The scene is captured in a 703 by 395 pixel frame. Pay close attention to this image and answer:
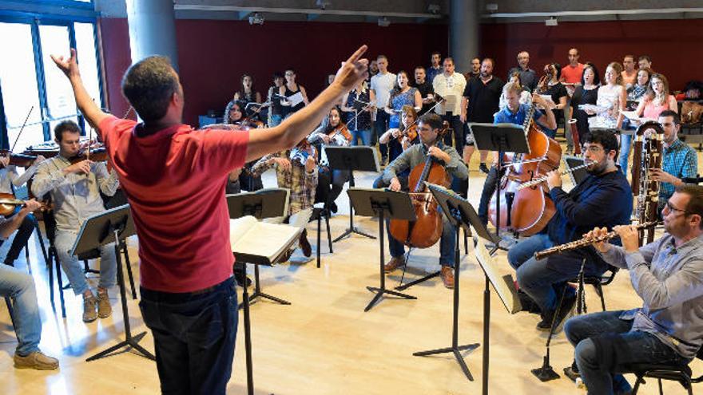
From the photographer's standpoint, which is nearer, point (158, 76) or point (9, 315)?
point (158, 76)

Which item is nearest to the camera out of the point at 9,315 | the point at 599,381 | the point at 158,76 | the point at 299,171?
the point at 158,76

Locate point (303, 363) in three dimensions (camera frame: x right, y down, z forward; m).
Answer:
(-0.31, 1.10, 4.38)

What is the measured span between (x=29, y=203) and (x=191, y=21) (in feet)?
27.8

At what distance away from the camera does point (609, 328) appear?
3.50 metres

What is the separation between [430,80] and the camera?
13484mm

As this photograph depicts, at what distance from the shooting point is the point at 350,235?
23.3ft

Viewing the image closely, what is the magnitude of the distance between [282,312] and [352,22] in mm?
10832

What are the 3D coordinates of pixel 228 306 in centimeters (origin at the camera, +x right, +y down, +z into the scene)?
(-42, 37, 229)

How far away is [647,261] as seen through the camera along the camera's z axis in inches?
135

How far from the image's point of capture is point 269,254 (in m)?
2.86

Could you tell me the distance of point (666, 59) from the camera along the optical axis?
47.9ft

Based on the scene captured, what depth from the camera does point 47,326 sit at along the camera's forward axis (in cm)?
506

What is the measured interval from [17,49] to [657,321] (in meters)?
9.39

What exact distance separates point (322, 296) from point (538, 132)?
2.50 meters

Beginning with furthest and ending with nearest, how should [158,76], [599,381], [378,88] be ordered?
[378,88]
[599,381]
[158,76]

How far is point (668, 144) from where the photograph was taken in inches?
226

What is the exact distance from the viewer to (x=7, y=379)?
4.26 meters

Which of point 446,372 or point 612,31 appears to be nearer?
point 446,372

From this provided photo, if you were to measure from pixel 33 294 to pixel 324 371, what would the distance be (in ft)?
6.67

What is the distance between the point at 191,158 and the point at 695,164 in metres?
4.92

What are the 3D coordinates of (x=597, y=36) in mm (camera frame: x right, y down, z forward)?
(5561, -3653, 15023)

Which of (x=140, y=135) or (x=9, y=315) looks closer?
(x=140, y=135)
